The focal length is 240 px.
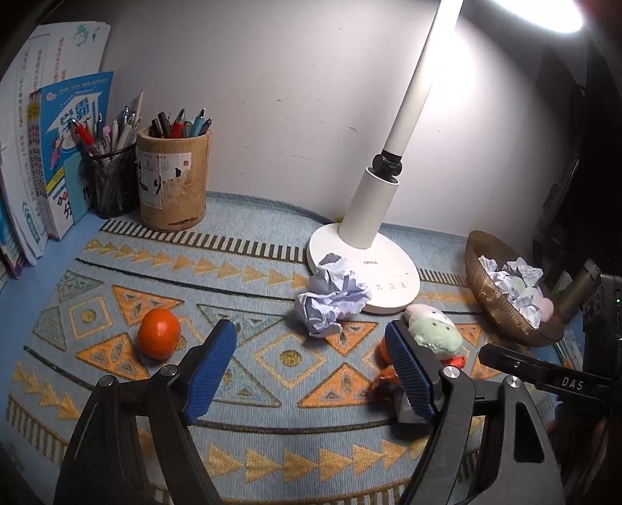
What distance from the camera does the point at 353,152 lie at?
313 mm

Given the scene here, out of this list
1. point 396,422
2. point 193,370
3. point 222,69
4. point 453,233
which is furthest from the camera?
point 453,233

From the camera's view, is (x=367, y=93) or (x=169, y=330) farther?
(x=367, y=93)

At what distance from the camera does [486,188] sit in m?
0.35

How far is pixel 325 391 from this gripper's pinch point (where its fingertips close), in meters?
0.09

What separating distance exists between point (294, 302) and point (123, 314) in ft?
0.57

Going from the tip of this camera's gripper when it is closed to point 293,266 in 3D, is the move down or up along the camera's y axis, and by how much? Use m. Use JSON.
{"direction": "up", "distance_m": 0.026}

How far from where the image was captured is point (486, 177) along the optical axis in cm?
33.2

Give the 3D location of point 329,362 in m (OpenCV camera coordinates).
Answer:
(0.019, 0.092, 0.200)

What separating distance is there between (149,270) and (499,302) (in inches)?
16.84

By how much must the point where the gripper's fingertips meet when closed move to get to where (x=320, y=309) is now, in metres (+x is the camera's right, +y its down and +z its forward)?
(0.010, 0.007, 0.068)

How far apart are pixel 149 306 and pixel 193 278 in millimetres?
57

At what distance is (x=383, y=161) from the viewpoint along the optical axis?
9.79 inches

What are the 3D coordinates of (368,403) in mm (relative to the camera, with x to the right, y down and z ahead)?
(52, 124, 175)

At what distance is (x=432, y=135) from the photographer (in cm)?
29.1

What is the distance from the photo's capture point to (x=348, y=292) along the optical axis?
217 mm

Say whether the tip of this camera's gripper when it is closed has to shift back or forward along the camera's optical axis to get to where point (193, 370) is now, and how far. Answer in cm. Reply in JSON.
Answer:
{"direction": "back", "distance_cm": 5.9}

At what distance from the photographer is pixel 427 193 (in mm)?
356

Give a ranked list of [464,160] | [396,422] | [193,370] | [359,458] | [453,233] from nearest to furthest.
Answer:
[193,370] < [359,458] < [396,422] < [464,160] < [453,233]

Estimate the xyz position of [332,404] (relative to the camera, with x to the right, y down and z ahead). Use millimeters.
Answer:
(20, 118, 169)

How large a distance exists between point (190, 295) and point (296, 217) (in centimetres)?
20.2

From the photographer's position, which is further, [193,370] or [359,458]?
[359,458]

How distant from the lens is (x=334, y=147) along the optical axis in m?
0.31

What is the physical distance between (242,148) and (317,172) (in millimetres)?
114

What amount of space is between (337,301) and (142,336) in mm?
164

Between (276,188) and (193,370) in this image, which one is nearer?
(193,370)

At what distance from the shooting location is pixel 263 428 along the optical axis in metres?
0.14
